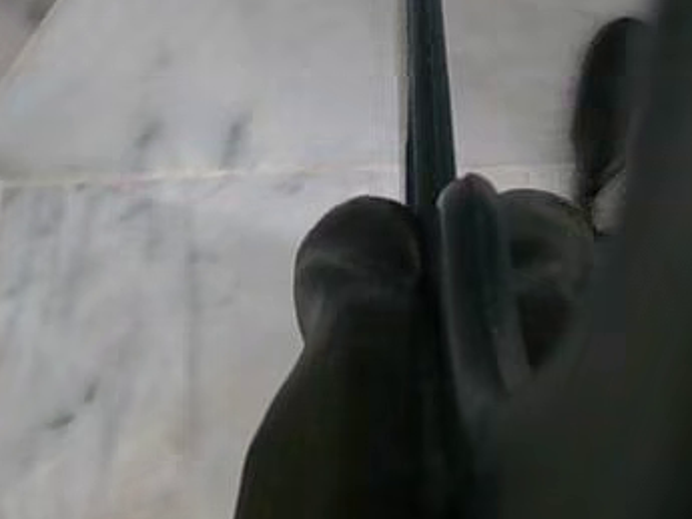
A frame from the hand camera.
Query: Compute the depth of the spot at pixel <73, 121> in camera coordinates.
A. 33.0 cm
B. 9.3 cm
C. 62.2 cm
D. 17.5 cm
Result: C.
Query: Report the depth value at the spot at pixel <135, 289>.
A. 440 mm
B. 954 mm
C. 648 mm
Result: C.
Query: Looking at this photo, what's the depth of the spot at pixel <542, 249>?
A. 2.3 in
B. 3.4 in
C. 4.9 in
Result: B.
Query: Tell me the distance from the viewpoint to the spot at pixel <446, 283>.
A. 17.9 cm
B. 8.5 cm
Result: B.
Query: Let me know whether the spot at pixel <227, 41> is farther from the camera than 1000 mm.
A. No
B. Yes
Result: A.
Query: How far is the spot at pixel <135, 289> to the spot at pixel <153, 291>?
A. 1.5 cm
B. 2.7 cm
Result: A.
